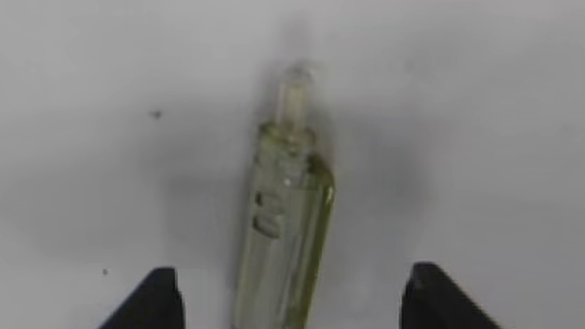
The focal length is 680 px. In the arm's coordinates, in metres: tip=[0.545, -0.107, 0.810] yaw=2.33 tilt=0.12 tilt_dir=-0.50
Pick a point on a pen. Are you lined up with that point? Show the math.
Pen: pixel (286, 212)
Going straight down, the gripper lands at: (293, 252)
Offset right in the picture ≈ -0.002 m
Offset up in the picture ≈ 0.008 m
Picture right, in the arm's axes = (cos(yaw), sin(yaw)) = (cos(2.33), sin(2.33)) = (-0.688, 0.725)
Picture up, in the arm's axes = (-sin(yaw), cos(yaw)) = (-0.725, -0.688)
Move = offset right * picture right + offset up * picture up = -0.002 * (-0.688, 0.725) + 0.008 * (-0.725, -0.688) = (-0.004, -0.007) m
New position = tip + move = (0.545, -0.107) + (-0.004, -0.007) = (0.541, -0.114) m
Length of the move = sqrt((-0.004)^2 + (-0.007)^2) = 0.008 m
Lined up (within 0.02 m)? 0.008 < 0.02, so yes
